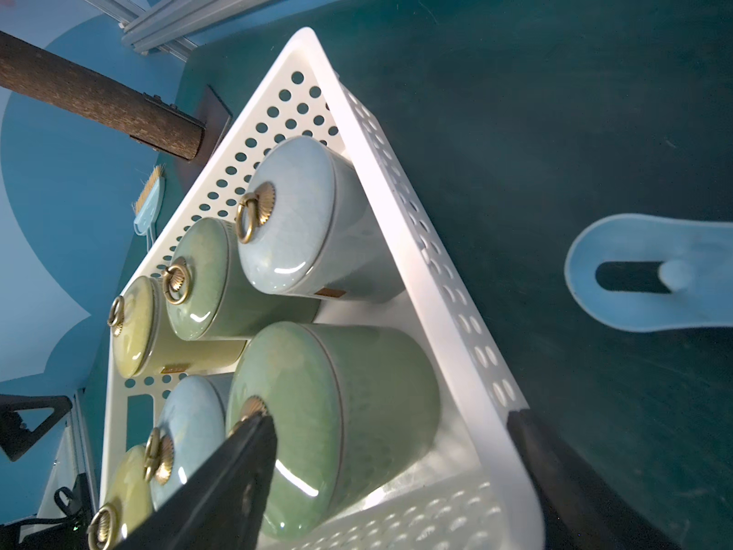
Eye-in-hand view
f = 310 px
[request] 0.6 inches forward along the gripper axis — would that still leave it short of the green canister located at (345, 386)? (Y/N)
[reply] Y
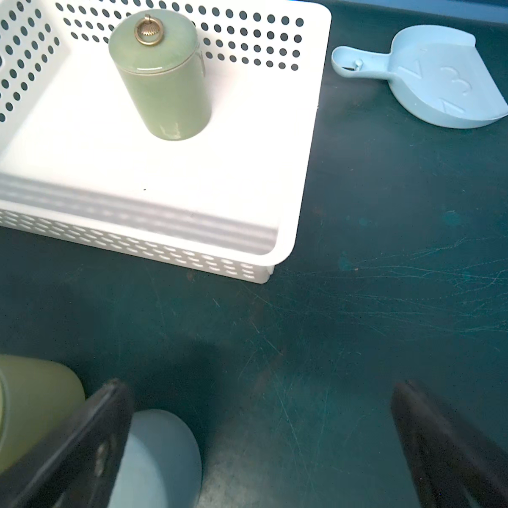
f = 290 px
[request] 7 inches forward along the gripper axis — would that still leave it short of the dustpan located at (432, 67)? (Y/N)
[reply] Y
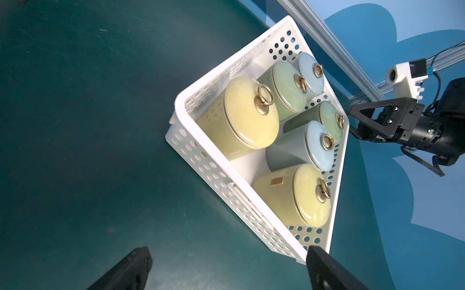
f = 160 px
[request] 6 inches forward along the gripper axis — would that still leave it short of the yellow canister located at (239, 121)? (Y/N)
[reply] N
